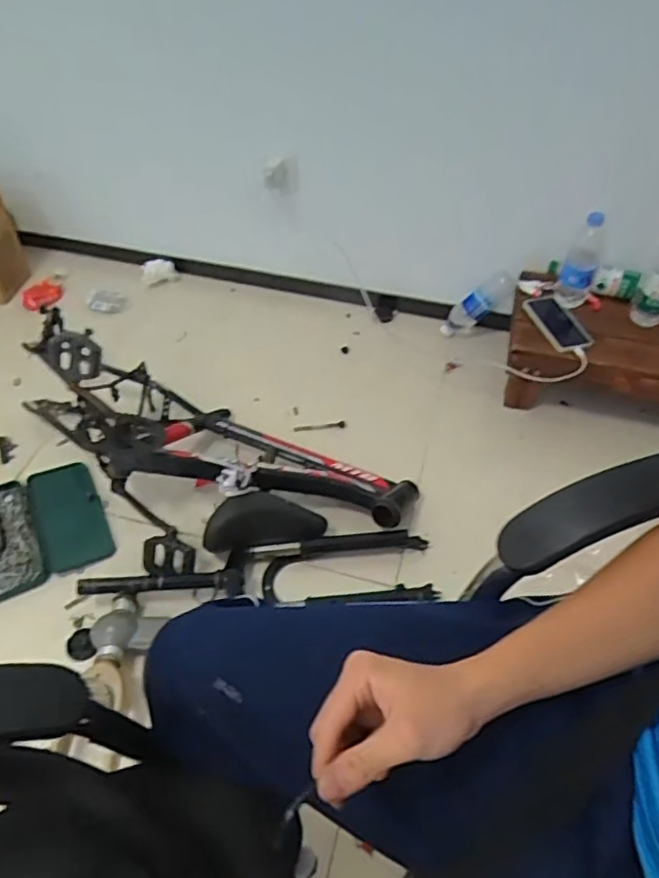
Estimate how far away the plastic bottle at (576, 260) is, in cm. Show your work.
Endpoints: (599, 212), (565, 307)
Physical size ≈ 22.1 cm
Size in pixels = √((599 - 565)² + (307 - 212)²) = 101 px
Focal length ≈ 610 px
Distance = focal length × physical size / size in pixels = 610 × 22.1 / 101 = 133.5 cm
